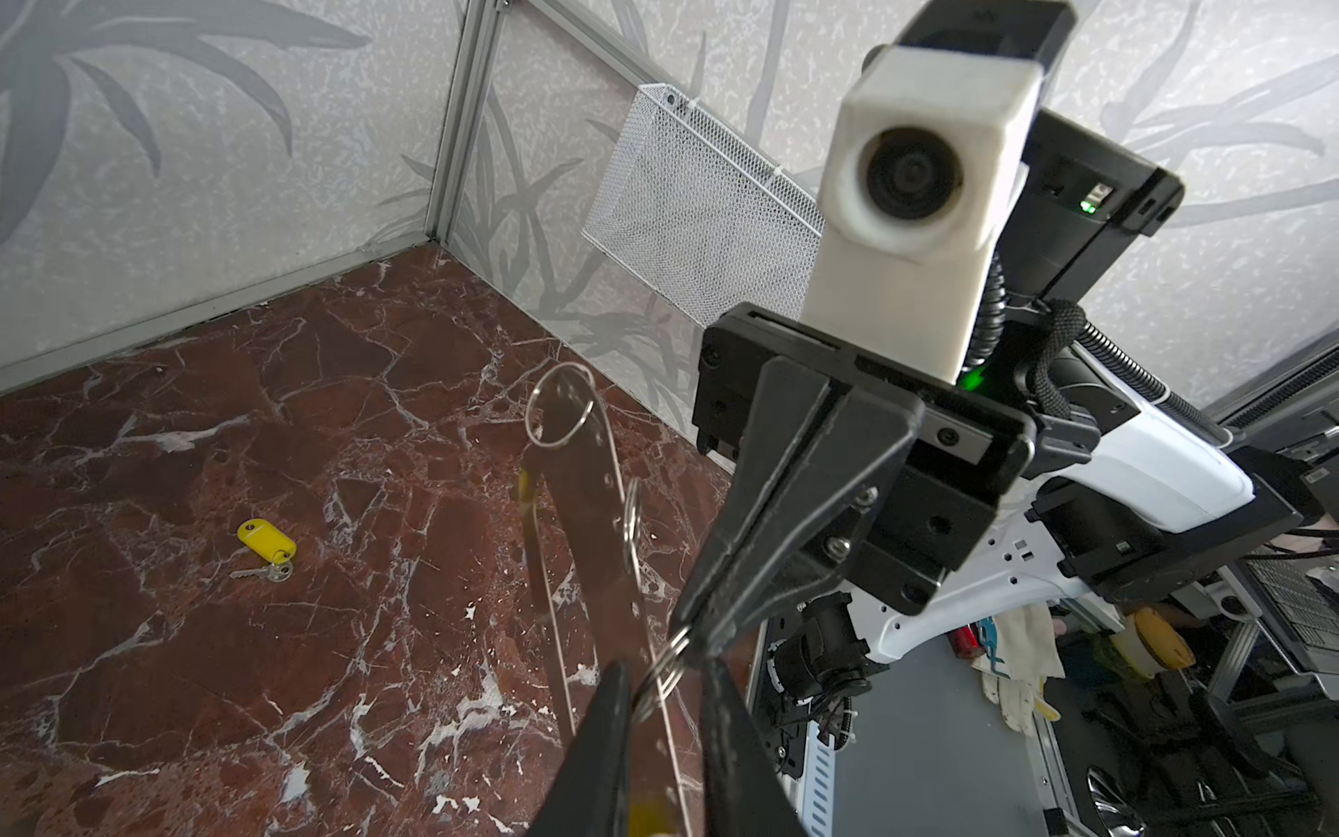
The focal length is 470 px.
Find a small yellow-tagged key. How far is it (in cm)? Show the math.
Location: (272, 545)
Opposite edges: (243, 523), (290, 559)
Span in pixels = sqrt((290 - 243)^2 + (559 - 523)^2) = 59 px
Physical span ≈ 5.0 cm
Depth = focal length * physical span / span in pixels = 470 * 5.0 / 59 = 39.8 cm
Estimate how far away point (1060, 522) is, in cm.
37.3
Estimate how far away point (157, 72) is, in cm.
38.5
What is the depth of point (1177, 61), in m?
0.450
